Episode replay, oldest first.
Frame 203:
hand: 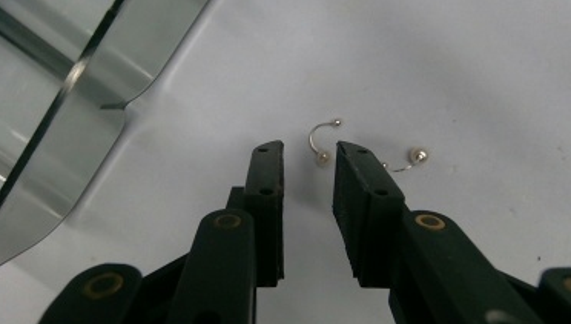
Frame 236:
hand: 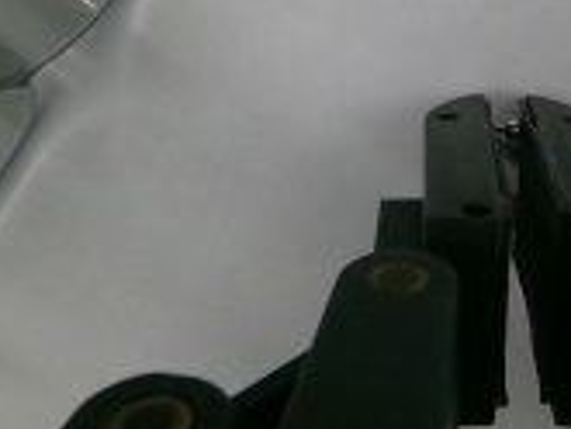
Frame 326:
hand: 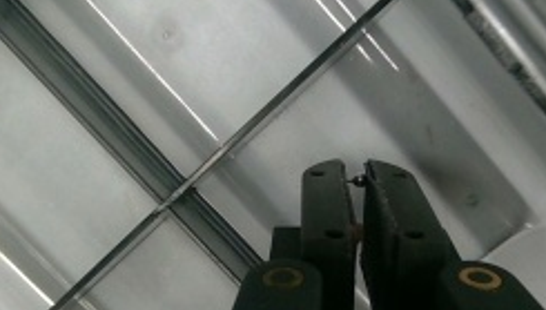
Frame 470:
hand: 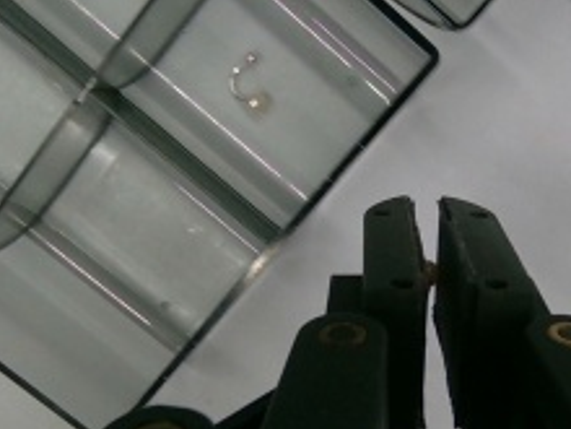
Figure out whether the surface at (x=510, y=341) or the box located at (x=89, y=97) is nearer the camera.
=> surface at (x=510, y=341)
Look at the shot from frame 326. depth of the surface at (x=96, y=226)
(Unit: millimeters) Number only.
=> 125
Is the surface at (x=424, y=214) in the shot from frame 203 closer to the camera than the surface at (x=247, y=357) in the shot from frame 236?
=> Yes
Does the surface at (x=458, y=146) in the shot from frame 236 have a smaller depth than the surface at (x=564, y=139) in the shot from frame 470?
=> Yes
